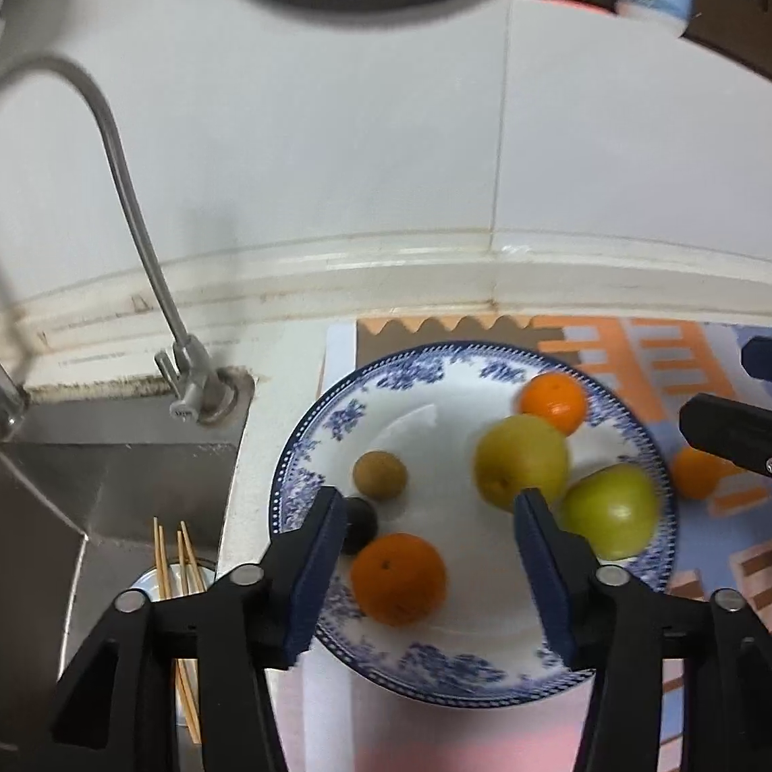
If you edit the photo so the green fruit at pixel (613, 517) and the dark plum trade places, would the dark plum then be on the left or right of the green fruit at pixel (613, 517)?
right
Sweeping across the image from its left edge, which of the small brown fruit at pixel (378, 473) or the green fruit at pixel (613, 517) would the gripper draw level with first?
the small brown fruit
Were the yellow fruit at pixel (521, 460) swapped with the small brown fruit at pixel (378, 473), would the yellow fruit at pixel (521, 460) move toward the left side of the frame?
yes
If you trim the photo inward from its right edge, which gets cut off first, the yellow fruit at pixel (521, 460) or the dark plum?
the yellow fruit
